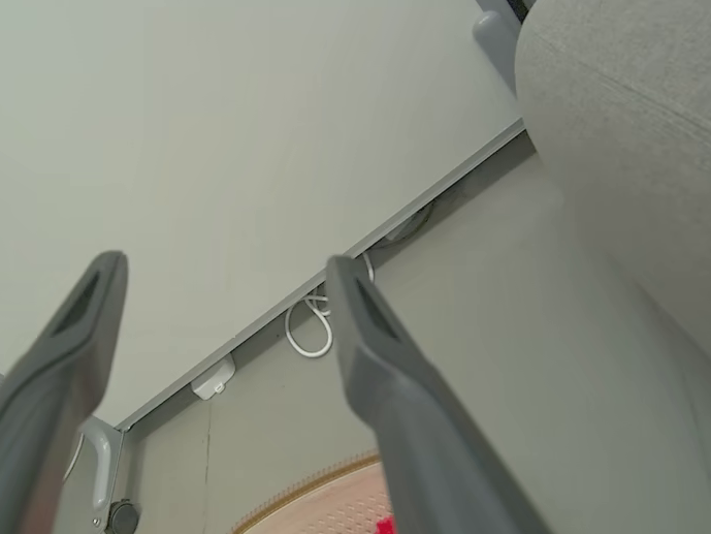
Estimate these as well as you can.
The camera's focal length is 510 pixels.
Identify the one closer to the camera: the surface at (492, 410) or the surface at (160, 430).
The surface at (492, 410), by the look of it.
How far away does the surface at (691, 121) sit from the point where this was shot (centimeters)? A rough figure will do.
Close to 28 cm.
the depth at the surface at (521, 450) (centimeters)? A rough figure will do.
It's roughly 59 cm from the lens.
